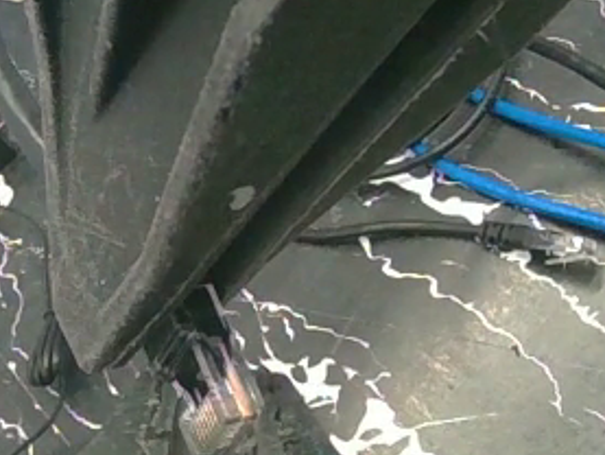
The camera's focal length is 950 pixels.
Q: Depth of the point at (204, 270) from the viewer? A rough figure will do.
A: 12 cm
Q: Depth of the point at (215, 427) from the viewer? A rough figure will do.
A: 12 cm
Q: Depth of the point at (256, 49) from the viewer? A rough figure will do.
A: 8 cm
